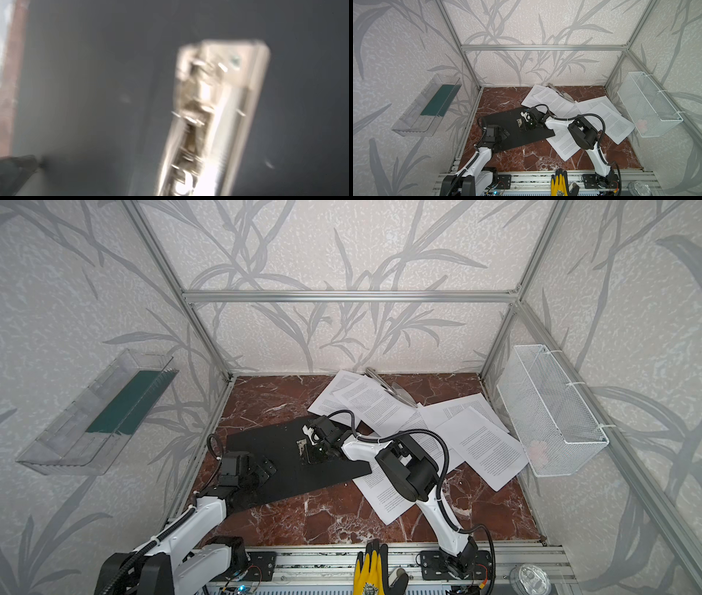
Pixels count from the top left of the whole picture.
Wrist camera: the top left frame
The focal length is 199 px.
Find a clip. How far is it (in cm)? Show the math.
Location: (206, 145)
Opposite edges: (166, 141), (240, 161)
Apparent span = sqrt((240 - 166)^2 + (161 - 141)^2) = 77 px
True span: about 3.8 cm
Depth = focal length * true span / apparent span = 199 * 3.8 / 77 = 9.8 cm
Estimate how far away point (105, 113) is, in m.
0.138
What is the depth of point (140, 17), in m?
0.118
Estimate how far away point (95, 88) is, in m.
0.145
